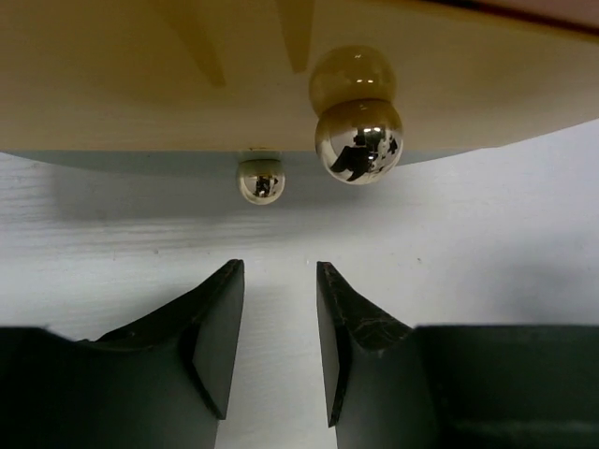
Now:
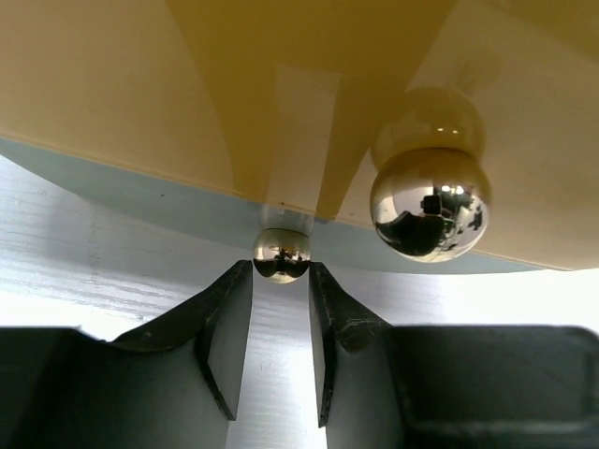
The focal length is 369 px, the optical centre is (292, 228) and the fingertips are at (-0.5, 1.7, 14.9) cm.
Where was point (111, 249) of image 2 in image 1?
[114, 201]
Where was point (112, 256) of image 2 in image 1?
[116, 207]
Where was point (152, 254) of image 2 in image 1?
[150, 198]
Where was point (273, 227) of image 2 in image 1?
[248, 159]
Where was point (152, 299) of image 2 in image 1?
[161, 235]
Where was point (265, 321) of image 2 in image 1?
[259, 232]
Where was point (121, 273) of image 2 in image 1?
[128, 220]
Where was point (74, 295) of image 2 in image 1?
[96, 246]
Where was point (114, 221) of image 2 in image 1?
[109, 176]
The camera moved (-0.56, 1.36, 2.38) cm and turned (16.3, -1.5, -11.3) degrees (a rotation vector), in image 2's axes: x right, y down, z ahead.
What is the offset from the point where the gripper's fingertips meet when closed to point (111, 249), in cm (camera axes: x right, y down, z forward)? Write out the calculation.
Match in image 1: (114, 201)
Lens distortion: small
Without the rotation = (114, 201) rotated by (-16.3, 1.5, 11.3) degrees = (123, 272)
Disparity in y = 272 − 249 = 23 px
Pixels from centre = 272 − 228 = 44 px
Depth = (focal length × move down − pixels from centre × move ahead) ÷ disparity = (369 × 1.36 − 44 × 2.38) ÷ 23 = (501.84 − 104.72) ÷ 23 = 397.12 ÷ 23 = 17.3 cm
Right of the camera = (x − centre x) × depth ÷ focal length = (111 − 292) × 17.3 ÷ 369 = -8.5 cm
Down from the camera = (y − centre y) × depth ÷ focal length = (249 − 228) × 17.3 ÷ 369 = 1.0 cm
From the fingertips = (right, down, depth) − fingertips = (-8.5, 1.0, 17.3) − (-0.5, 1.7, 14.9) = (-8.0, -0.7, 2.4) cm
Would the fingertips close on that exact spot? no
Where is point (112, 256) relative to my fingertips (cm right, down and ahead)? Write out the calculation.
Match in image 1: (116, 207)
Lens distortion: small
Without the rotation = (116, 207) rotated by (-16.3, 1.5, 11.3) degrees = (123, 279)
Disparity in y = 279 − 256 = 23 px
Pixels from centre = 279 − 228 = 51 px
Depth = (focal length × move down − pixels from centre × move ahead) ÷ disparity = (369 × 1.36 − 51 × 2.38) ÷ 23 = (501.84 − 121.38) ÷ 23 = 380.46 ÷ 23 = 16.5 cm
Right of the camera = (x − centre x) × depth ÷ focal length = (112 − 292) × 16.5 ÷ 369 = -8.0 cm
Down from the camera = (y − centre y) × depth ÷ focal length = (256 − 228) × 16.5 ÷ 369 = 1.3 cm
From the fingertips = (right, down, depth) − fingertips = (-8.0, 1.3, 16.5) − (-0.5, 1.7, 14.9) = (-7.5, -0.4, 1.6) cm
Would the fingertips close on that exact spot? no
